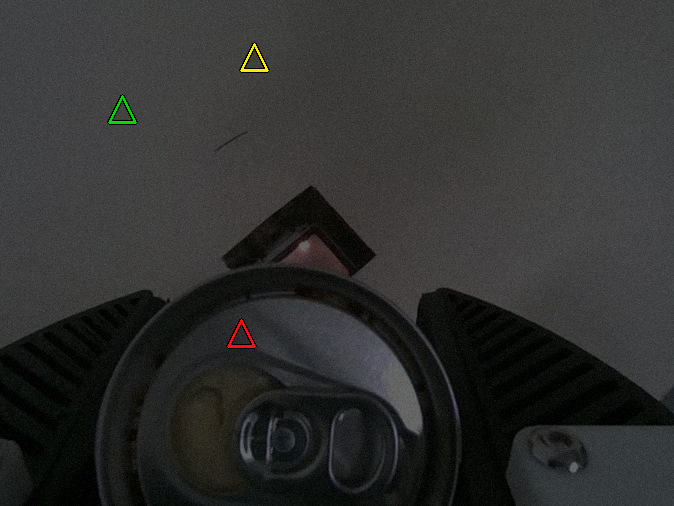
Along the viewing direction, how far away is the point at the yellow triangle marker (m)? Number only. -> 0.326
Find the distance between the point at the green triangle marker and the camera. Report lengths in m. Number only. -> 0.321
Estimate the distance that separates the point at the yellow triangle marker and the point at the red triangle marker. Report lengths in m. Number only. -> 0.276
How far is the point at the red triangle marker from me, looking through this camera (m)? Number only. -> 0.092
